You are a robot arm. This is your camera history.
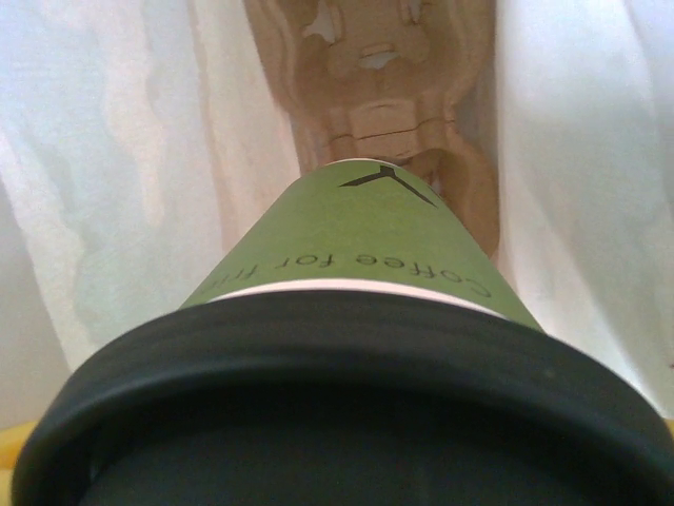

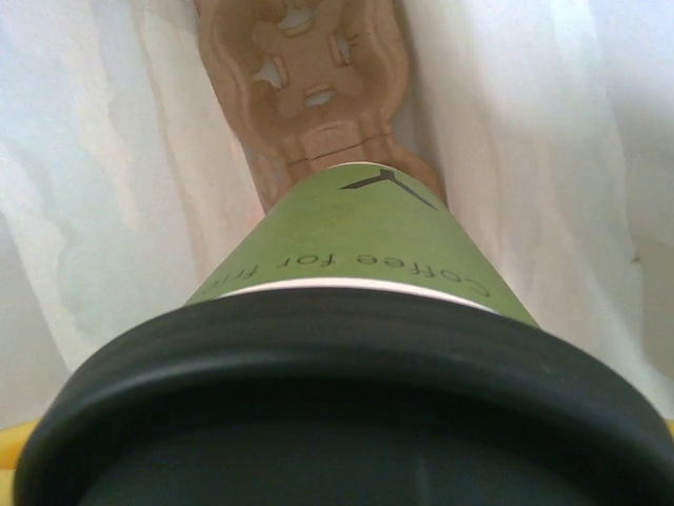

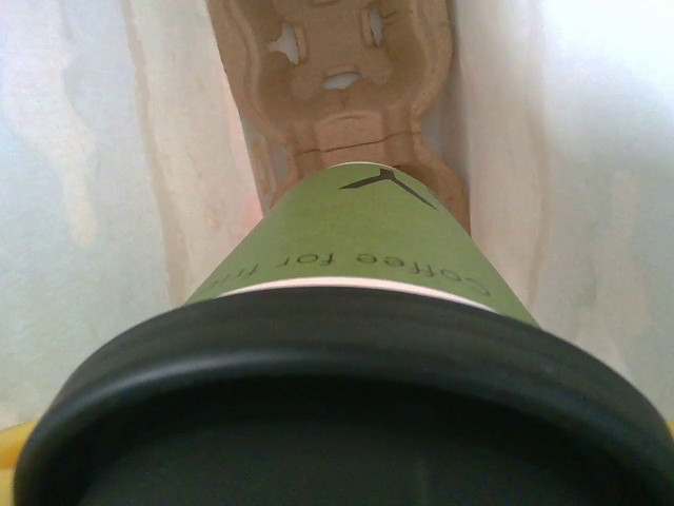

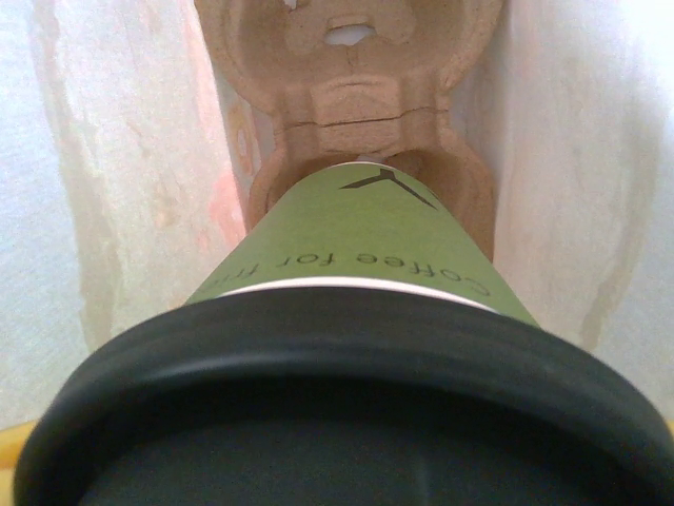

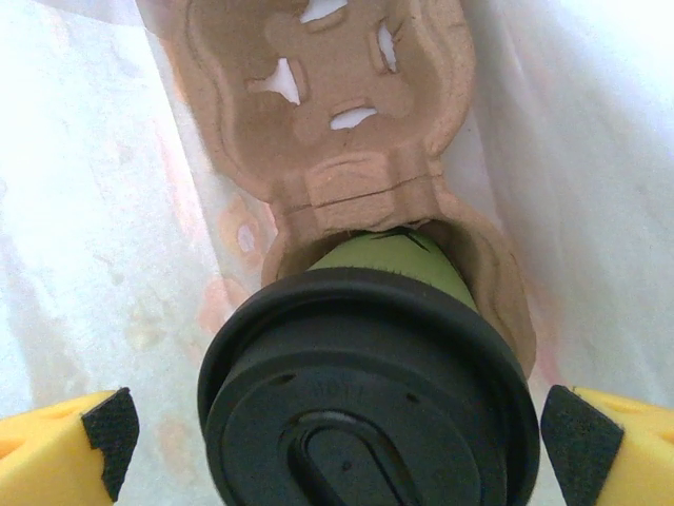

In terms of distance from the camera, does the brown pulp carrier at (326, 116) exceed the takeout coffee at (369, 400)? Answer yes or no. Yes
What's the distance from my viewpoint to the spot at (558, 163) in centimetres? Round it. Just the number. 19
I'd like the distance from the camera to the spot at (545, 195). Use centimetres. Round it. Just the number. 19
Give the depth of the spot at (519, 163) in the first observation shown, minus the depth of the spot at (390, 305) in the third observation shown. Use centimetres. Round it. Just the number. 21
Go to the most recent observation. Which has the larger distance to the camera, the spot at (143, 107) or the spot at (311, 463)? spot at (143, 107)
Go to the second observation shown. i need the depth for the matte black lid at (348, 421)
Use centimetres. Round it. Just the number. 5
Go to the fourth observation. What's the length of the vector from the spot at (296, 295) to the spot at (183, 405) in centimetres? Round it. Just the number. 2
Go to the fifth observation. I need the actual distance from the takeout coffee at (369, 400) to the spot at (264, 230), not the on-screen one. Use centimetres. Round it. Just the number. 15
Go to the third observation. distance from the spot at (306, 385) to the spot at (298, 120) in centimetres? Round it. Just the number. 16
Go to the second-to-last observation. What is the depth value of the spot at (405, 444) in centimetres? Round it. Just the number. 5
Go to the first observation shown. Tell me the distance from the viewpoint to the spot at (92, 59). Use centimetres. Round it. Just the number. 28
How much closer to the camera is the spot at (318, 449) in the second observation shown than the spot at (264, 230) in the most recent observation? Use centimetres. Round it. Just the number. 18
